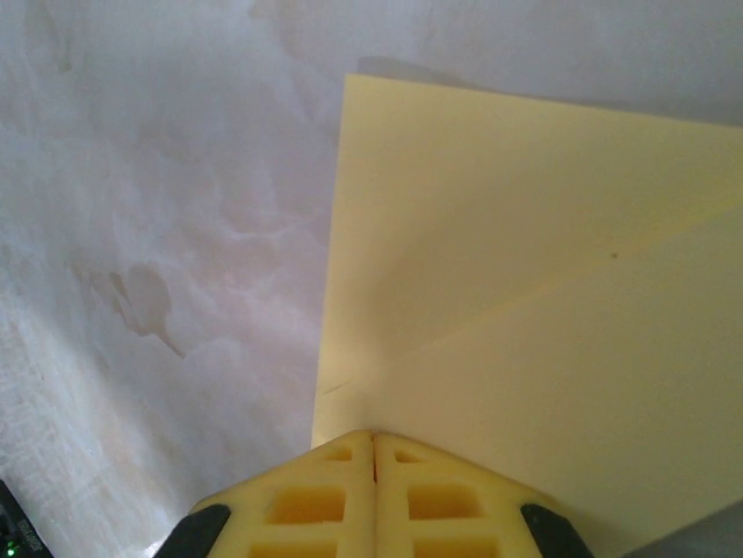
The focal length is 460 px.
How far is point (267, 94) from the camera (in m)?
0.09
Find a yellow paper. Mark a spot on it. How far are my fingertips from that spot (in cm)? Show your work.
Where the fingertips would meet: at (374, 456), depth ~ 9.3 cm
Yellow paper: at (535, 295), depth ~ 6.5 cm
Forward = object depth - fingertip depth = 6.5 - 9.3 = -2.8 cm
Right of the fingertips ~ 2.3 cm
Down from the fingertips ~ -3.4 cm
Total distance = sqrt(forward**2 + right**2 + down**2) = sqrt((-2.8)**2 + 2.3**2 + (-3.4)**2) = 5.0 cm
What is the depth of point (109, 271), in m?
0.16
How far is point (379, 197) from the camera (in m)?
0.08
